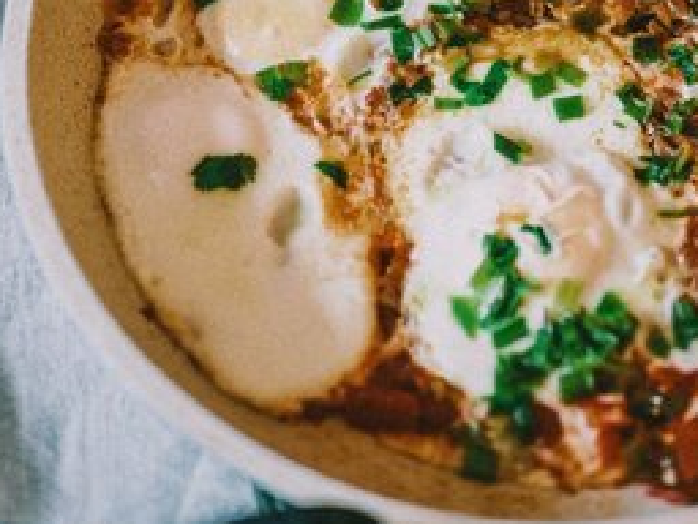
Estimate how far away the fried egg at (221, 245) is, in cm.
47.0
